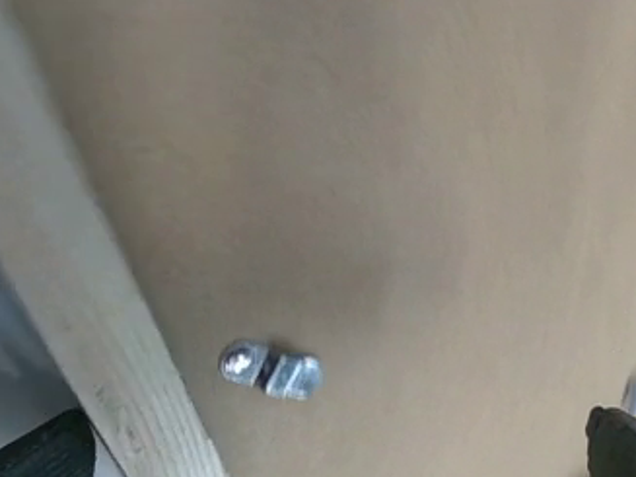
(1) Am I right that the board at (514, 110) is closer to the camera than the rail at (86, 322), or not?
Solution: no
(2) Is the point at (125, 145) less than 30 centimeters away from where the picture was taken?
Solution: yes
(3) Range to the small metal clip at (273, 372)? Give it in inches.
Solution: 6.6 inches
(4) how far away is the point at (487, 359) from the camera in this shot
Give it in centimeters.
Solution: 20.7 centimeters
